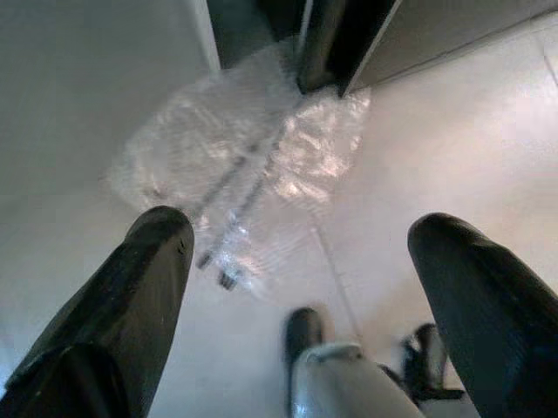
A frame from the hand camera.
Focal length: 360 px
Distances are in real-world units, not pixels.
Query: How much is the distance from pixel [434, 120] to pixel [226, 395]? A rough figure will do.
Result: about 64 centimetres
Query: Give me the range from the camera to pixel [226, 395]. A rough figure will do.
Result: about 62 centimetres
Query: Depth reading at pixel [227, 345]? A rough figure will do.
Result: about 62 centimetres
